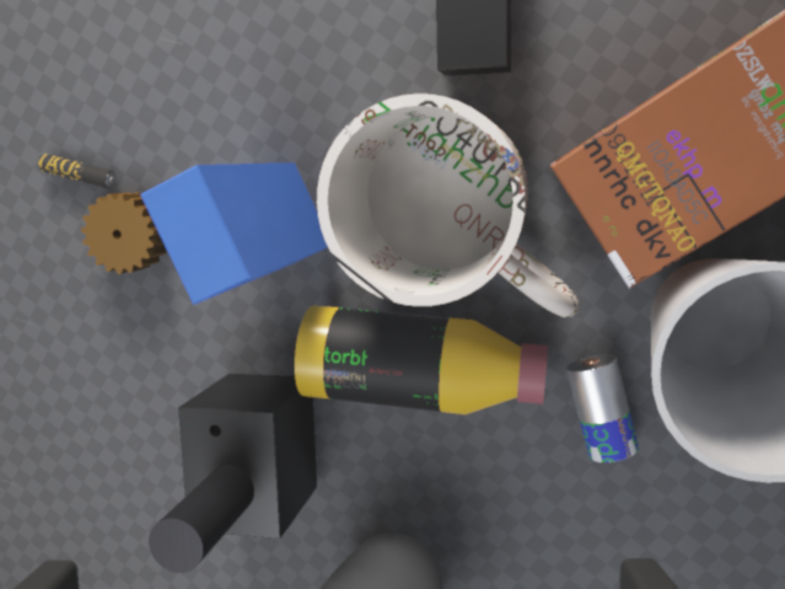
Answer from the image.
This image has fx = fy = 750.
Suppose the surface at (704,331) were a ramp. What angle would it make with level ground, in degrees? 0
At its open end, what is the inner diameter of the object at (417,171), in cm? 8.1
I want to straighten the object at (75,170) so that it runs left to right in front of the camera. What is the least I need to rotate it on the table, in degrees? 13
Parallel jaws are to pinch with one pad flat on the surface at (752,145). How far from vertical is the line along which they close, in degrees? 0
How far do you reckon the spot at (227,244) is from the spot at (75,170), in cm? 18.1
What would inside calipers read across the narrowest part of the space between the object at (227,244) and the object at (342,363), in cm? 2.5
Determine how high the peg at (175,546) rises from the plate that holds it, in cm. 5.9
